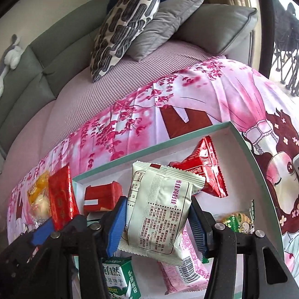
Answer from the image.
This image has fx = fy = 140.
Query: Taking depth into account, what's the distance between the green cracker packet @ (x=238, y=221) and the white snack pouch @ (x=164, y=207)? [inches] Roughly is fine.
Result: 4 inches
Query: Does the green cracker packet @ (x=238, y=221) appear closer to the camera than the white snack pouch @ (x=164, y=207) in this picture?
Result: no
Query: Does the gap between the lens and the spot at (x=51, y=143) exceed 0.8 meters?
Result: no
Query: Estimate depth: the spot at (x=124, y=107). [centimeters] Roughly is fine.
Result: Maybe 33 centimeters.
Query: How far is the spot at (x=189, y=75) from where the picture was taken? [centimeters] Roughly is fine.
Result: 30 centimeters or so.
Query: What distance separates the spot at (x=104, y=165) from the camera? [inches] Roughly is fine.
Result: It's roughly 9 inches from the lens.
